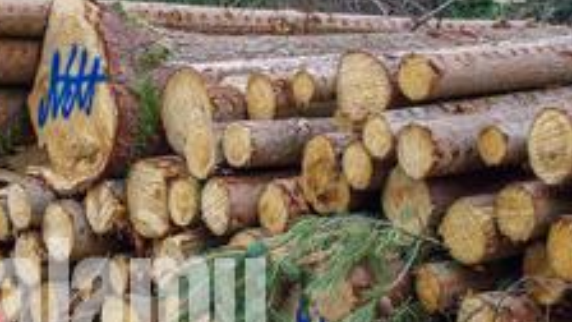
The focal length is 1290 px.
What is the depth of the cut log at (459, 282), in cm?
315.4
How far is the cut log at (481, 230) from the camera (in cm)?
308.2
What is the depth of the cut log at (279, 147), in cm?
351.8
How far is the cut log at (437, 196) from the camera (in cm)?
324.2
